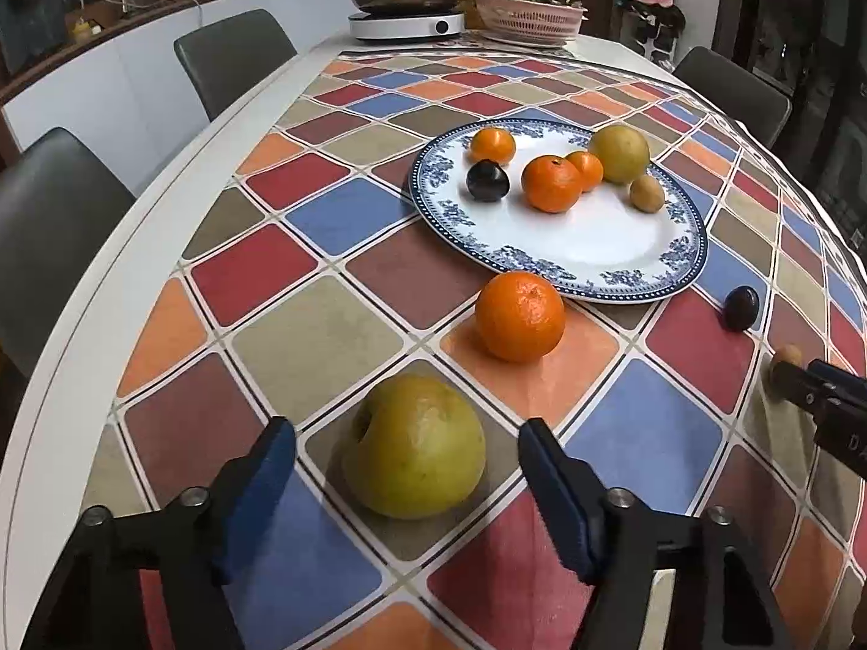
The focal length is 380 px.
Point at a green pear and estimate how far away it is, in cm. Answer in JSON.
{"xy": [415, 452], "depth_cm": 10.4}
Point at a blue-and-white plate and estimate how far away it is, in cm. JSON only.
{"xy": [602, 250], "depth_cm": 20.3}
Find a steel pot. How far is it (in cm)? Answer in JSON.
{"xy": [409, 2], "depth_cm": 52.5}
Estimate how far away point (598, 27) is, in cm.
151.6
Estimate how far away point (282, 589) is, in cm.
11.2
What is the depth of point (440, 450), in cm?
10.6
